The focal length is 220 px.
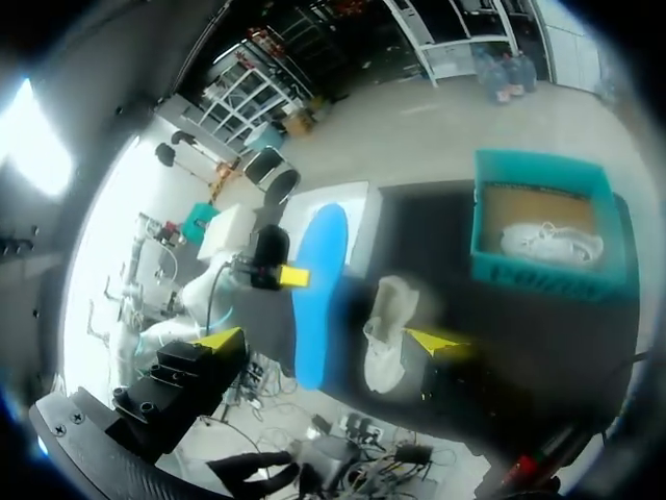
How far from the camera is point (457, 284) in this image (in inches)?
18.64

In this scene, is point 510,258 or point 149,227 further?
point 149,227

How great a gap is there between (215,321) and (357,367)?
38.5cm

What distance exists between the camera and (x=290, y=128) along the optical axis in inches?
116.56

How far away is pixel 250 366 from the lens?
1.790 meters

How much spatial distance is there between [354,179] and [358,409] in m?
1.909

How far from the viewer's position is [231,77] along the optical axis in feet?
9.372

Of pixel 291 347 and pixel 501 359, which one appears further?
pixel 291 347

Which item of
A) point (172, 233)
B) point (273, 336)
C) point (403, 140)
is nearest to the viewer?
point (273, 336)

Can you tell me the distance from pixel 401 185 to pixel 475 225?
0.383 metres

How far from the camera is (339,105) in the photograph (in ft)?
9.608

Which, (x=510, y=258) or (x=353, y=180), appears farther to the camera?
(x=353, y=180)

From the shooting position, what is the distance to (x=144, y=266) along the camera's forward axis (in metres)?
2.949

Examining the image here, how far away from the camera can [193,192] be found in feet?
12.555

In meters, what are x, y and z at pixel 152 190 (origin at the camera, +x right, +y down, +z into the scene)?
(-3.342, -1.175, 3.140)

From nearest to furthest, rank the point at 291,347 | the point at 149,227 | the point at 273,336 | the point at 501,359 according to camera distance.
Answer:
the point at 501,359
the point at 291,347
the point at 273,336
the point at 149,227

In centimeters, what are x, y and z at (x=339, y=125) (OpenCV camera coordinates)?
(18.5, -170.1, 263.4)

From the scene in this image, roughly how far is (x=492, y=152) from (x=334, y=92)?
12.791 ft

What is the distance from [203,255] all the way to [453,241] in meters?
1.269

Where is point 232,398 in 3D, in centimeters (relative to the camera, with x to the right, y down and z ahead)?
(-92.6, 145.6, 167.8)

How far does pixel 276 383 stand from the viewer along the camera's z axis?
158.6cm

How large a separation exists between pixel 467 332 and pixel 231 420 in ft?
8.090

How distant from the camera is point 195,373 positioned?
6.1cm
